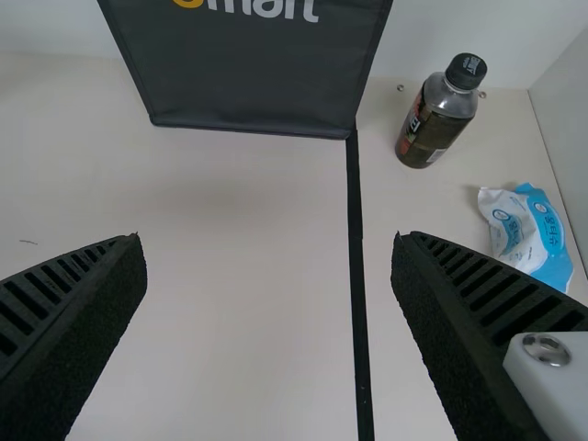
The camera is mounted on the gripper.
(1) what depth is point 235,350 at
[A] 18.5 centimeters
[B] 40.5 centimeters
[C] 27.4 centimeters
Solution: B
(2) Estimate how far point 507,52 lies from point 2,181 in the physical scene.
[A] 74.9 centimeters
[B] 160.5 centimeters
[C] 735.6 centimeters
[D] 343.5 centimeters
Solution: A
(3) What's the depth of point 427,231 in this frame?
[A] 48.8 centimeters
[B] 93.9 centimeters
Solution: A
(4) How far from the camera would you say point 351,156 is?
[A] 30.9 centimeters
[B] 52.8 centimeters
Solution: B
